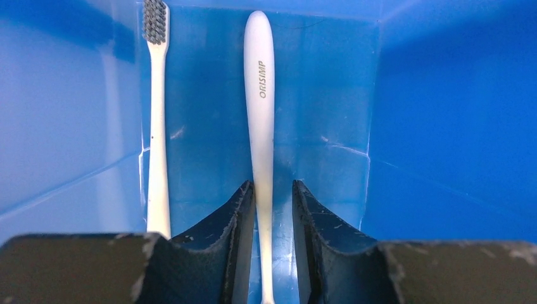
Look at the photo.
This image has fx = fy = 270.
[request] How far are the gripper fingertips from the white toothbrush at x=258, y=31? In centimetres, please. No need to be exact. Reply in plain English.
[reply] The gap from the gripper tips to the white toothbrush at x=258, y=31 is around 8cm.
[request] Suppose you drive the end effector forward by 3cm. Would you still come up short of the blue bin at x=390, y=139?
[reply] nope
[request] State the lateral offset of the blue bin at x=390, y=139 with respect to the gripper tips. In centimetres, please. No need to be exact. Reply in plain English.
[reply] The horizontal offset in the image from the tool tip to the blue bin at x=390, y=139 is 6cm to the right.
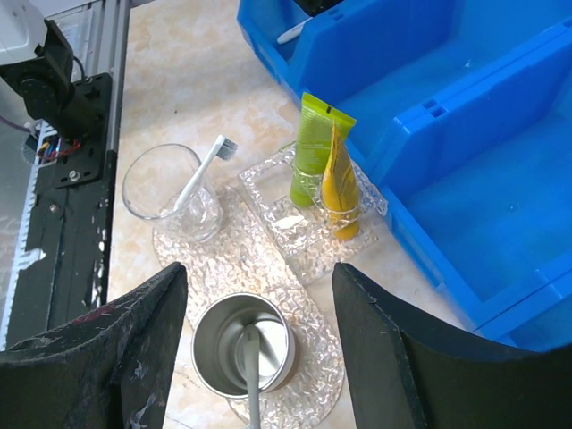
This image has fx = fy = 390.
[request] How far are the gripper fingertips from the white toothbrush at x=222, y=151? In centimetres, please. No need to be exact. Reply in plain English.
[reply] The gap from the gripper tips to the white toothbrush at x=222, y=151 is around 17cm.
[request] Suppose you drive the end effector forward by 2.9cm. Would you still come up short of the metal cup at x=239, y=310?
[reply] yep
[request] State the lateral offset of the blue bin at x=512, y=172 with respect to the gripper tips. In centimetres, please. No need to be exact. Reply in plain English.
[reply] The horizontal offset in the image from the tool tip to the blue bin at x=512, y=172 is 25cm to the right.
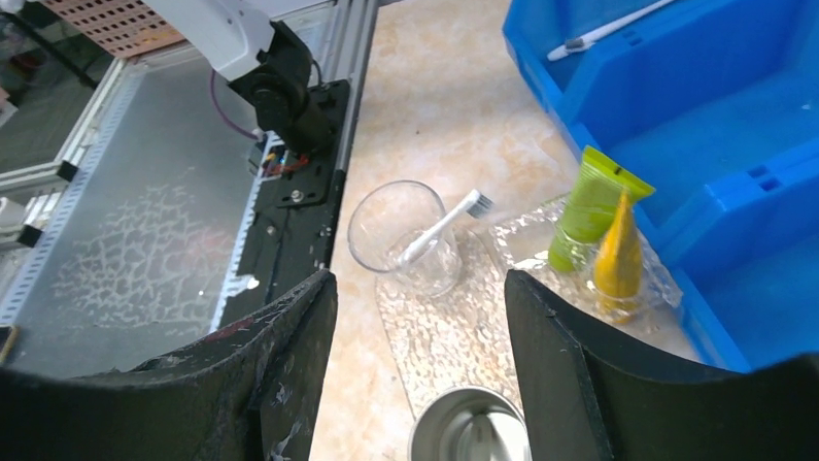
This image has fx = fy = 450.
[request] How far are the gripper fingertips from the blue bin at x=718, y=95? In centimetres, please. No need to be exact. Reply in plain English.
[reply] The gap from the gripper tips to the blue bin at x=718, y=95 is around 41cm.
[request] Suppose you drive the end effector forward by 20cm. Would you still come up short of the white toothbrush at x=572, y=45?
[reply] yep
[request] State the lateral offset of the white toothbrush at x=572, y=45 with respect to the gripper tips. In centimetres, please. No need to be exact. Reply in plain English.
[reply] The horizontal offset in the image from the tool tip to the white toothbrush at x=572, y=45 is 16cm to the right.
